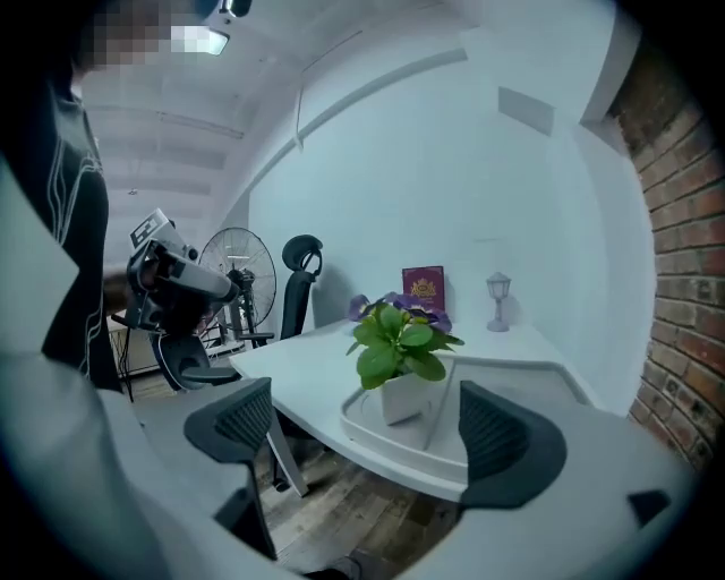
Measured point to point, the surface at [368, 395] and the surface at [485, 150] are 864mm apart.
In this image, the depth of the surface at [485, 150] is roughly 461mm.
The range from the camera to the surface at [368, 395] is 213mm.
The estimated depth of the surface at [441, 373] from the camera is 134mm.
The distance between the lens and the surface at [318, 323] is 1043mm.
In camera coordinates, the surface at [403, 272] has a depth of 662mm.
